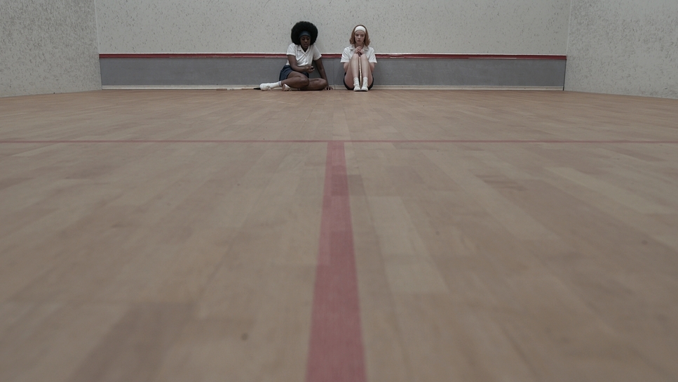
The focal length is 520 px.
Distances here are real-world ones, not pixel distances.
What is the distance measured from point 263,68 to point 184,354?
16.9 ft

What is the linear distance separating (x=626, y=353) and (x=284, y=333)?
0.27 m

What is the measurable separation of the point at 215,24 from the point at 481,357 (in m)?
5.35

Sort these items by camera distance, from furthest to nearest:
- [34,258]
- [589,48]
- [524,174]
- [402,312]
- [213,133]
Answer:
1. [589,48]
2. [213,133]
3. [524,174]
4. [34,258]
5. [402,312]

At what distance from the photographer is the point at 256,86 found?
5316 millimetres

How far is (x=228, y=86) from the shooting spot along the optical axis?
5359 millimetres

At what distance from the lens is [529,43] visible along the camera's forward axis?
539 cm

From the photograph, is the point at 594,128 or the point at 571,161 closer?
the point at 571,161

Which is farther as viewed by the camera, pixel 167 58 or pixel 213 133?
pixel 167 58

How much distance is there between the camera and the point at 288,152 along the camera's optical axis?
135cm

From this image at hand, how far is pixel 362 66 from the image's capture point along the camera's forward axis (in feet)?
16.3

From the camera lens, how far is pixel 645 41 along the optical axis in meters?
4.38

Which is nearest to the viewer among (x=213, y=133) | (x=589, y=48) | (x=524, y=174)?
(x=524, y=174)

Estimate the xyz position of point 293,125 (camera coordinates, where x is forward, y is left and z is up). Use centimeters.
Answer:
(200, 18, 25)

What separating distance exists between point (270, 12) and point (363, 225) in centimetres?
488

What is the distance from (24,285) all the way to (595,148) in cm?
141

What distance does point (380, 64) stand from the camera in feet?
17.6

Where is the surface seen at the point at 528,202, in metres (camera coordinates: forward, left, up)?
(0.85, -0.31, -0.02)

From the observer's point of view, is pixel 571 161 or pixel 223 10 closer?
pixel 571 161

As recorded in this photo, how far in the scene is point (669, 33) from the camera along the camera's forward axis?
4.10 m

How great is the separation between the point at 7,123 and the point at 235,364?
2129 millimetres

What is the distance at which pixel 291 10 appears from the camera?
17.0 ft

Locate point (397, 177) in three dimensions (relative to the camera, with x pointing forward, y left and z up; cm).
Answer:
(104, -12, 3)
